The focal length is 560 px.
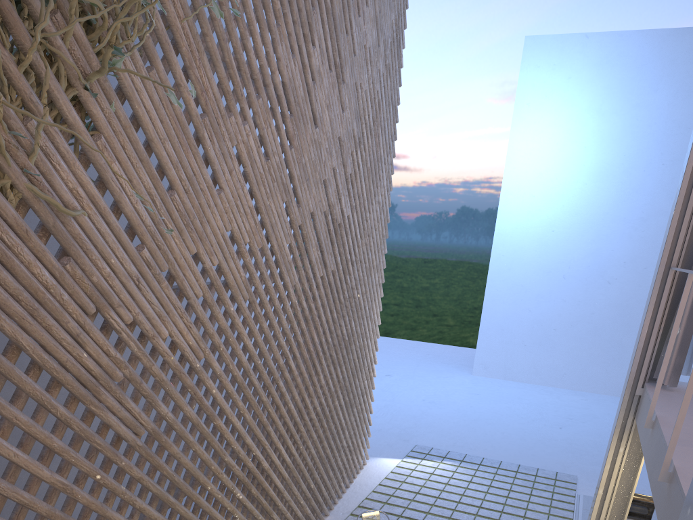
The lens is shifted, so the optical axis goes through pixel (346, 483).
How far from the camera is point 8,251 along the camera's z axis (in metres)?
1.20

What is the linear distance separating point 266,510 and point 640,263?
7.13 metres

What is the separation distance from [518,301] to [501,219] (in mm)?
1172

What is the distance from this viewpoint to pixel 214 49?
179 centimetres

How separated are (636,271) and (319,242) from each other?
6377 millimetres

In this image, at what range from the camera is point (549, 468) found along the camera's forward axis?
17.6 feet

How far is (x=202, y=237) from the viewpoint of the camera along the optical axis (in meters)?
1.91

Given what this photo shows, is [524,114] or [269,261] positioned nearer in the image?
[269,261]

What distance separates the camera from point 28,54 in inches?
44.5

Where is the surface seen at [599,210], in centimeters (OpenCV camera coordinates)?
(343, -371, 755)

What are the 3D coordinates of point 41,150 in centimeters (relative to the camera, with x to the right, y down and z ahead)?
(-68, -75, 125)

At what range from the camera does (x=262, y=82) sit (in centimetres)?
233

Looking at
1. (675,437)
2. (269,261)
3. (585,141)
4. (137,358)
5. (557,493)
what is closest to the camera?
(675,437)

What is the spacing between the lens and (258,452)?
2679 millimetres

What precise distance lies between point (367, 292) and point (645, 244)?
17.7 ft

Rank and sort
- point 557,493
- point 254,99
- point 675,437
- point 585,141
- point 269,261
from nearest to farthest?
1. point 675,437
2. point 254,99
3. point 269,261
4. point 557,493
5. point 585,141

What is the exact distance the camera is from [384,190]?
4140 millimetres

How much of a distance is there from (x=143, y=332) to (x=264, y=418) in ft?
3.07

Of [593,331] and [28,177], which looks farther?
[593,331]

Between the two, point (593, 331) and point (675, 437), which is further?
point (593, 331)

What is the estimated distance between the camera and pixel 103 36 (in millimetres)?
1348

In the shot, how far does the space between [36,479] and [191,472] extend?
694 millimetres

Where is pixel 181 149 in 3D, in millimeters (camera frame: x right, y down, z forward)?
(-507, -1022, 1705)
